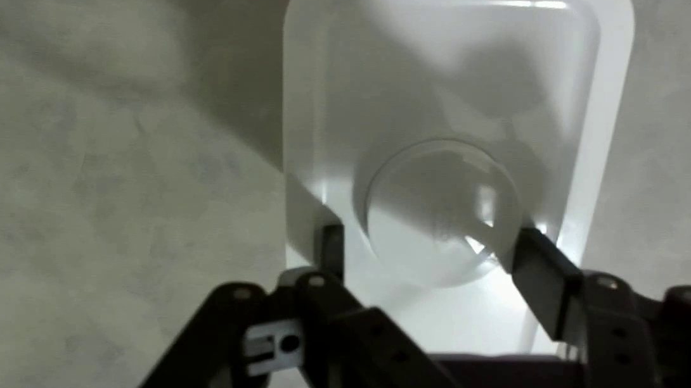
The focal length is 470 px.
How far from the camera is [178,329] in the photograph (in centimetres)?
38.2

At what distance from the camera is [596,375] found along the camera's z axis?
3.16 inches

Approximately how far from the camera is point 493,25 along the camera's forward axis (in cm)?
14.4

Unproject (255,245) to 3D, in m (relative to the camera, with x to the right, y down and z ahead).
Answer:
(-0.068, 0.040, 0.354)

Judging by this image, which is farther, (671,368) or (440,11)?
(440,11)

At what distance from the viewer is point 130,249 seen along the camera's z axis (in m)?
0.356

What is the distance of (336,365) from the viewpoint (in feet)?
0.327

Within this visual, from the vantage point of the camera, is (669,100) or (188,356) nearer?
(188,356)

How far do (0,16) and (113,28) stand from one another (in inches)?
2.73

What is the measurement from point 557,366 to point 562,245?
0.085m

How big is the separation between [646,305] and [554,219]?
50 mm

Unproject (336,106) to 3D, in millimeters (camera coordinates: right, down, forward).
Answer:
(-3, -29, 153)

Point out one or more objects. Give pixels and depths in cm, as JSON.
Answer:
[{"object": "round knob", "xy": [433, 204], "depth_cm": 15.6}]

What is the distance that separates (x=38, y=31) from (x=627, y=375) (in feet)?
1.163

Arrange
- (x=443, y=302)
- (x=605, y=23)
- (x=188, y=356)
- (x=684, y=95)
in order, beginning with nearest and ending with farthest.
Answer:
(x=188, y=356), (x=605, y=23), (x=443, y=302), (x=684, y=95)

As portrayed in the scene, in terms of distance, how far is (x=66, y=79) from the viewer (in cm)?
31.0

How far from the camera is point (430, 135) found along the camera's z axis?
15.6 cm

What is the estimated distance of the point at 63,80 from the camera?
31.0 centimetres
